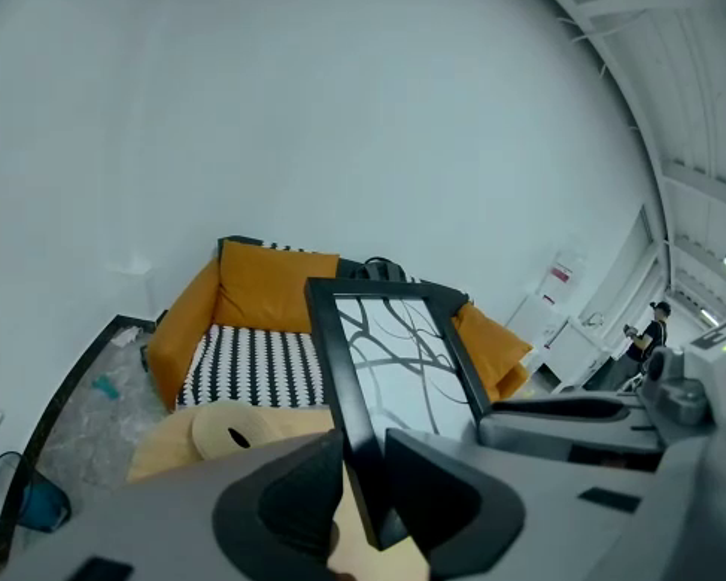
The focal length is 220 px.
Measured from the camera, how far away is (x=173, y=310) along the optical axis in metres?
0.597

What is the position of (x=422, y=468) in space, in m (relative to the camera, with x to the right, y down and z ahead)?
(0.024, 0.069, 0.070)

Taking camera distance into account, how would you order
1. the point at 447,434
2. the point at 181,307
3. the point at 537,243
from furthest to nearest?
the point at 537,243 > the point at 181,307 > the point at 447,434

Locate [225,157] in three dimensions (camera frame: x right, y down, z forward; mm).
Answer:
(-588, -598, 837)

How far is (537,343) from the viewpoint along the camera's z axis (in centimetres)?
155.0

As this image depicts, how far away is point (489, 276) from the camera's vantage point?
145.9 centimetres

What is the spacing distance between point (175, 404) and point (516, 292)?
2135 mm

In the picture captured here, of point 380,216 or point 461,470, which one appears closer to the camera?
point 461,470

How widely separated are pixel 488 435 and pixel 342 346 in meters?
0.102

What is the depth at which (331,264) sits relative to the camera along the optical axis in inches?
41.10

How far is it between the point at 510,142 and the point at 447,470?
156.6cm

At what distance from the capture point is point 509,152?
3.529 feet

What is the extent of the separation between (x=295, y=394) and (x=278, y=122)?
108.7 centimetres

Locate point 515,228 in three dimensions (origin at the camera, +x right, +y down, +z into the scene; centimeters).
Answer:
(99.1, -42.7, 131.8)

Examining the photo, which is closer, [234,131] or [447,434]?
[447,434]

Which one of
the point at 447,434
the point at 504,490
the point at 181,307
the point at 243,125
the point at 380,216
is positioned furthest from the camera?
the point at 380,216

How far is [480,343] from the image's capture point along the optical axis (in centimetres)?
117.6

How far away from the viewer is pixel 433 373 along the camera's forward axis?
0.134 metres

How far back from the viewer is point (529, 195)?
122.5 cm

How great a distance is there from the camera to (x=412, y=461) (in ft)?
0.255

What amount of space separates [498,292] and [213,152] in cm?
191.5

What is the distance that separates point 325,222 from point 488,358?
111.5 centimetres

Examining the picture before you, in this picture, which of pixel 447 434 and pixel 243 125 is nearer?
pixel 447 434
